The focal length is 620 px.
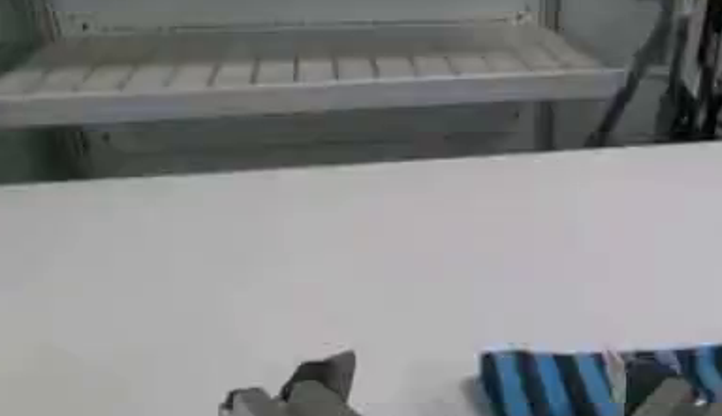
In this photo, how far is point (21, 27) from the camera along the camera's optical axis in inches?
43.16

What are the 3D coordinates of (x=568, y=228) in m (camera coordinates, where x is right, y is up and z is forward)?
(0.123, -0.012, 0.356)

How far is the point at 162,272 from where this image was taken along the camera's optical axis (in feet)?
1.11

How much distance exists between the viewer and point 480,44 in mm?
1046

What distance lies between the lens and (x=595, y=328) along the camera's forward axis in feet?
0.89

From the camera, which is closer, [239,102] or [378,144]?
[239,102]

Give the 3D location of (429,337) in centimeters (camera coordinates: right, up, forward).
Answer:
(3.1, -5.8, 27.6)

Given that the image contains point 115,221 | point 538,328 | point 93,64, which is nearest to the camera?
point 538,328

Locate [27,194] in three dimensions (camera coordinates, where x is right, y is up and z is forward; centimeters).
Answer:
(-21.5, 0.8, 43.5)

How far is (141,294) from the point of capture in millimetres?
323

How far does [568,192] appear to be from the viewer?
400 mm

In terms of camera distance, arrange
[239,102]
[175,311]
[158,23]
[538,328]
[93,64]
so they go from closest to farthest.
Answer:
[538,328] < [175,311] < [239,102] < [93,64] < [158,23]

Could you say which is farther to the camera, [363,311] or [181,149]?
[181,149]

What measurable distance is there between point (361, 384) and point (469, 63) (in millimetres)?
773

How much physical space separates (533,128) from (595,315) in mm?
1031

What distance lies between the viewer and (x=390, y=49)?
1.02 metres

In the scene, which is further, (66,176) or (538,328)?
(66,176)

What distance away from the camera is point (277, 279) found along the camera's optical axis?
1.073 feet

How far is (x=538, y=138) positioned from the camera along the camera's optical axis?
1.25m

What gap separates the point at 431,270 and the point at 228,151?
38.27 inches

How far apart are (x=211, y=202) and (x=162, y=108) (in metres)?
0.49

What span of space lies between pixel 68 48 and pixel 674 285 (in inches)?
41.21

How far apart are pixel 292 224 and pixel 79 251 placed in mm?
115
